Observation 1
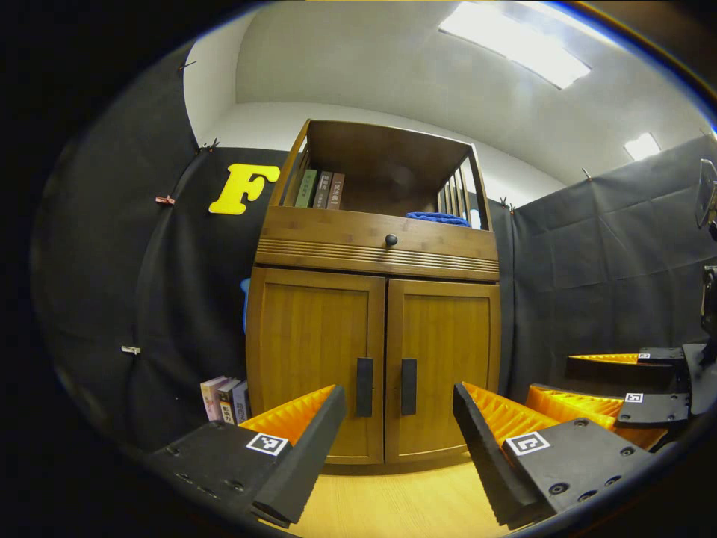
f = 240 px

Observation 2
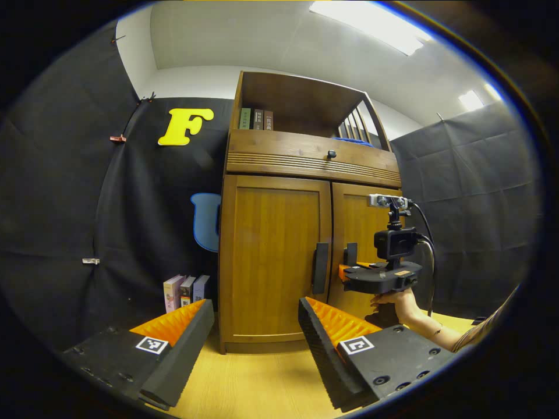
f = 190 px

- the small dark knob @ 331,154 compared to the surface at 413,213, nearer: the small dark knob @ 331,154
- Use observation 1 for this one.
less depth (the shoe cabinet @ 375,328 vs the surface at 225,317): the shoe cabinet @ 375,328
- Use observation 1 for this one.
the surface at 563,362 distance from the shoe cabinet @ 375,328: 975mm
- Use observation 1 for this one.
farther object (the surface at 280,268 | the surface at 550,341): the surface at 550,341
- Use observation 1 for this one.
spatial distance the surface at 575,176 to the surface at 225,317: 3734mm
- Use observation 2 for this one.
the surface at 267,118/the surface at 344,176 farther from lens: the surface at 267,118
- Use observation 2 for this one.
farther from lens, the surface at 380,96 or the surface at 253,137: the surface at 380,96
